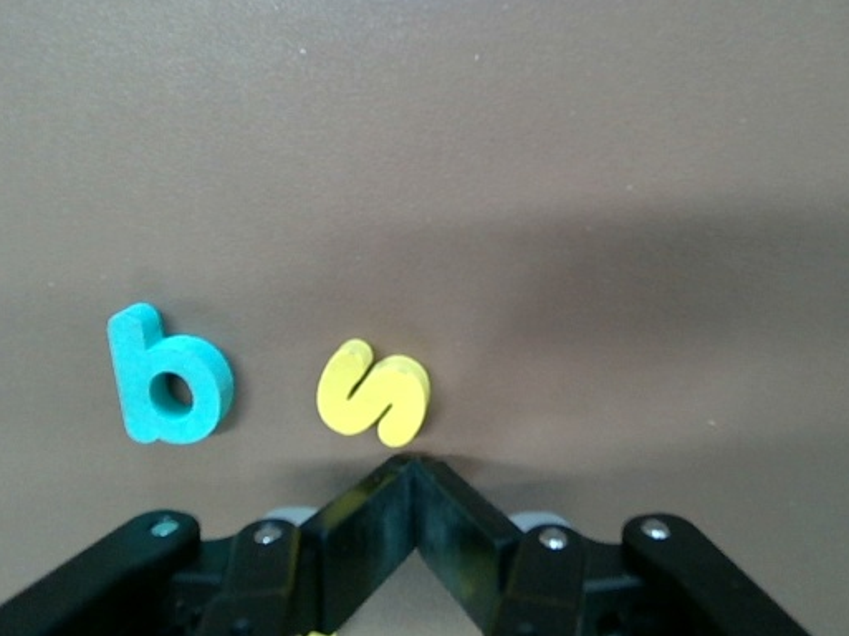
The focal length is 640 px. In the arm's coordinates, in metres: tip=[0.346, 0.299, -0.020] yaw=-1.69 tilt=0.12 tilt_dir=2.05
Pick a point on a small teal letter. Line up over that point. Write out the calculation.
Small teal letter: at (149, 358)
Where the gripper would land: (422, 487)
Offset right in the image ≈ -0.061 m
Offset up in the image ≈ 0.038 m
Image right, in the arm's axes = (cos(yaw), sin(yaw)) = (cos(-1.69), sin(-1.69)) = (-0.119, -0.993)
Image up, in the arm's axes = (-sin(yaw), cos(yaw)) = (0.993, -0.119)
Move = offset right · image right + offset up · image up = -0.061 · (-0.119, -0.993) + 0.038 · (0.993, -0.119) = (0.045, 0.056) m
Goal = tip + move = (0.346, 0.299) + (0.045, 0.056) = (0.391, 0.355) m
Length of the move = √(0.045² + 0.056²) = 0.072 m
Lined up before moving (within 0.02 m)? 0.072 ≥ 0.02, so no
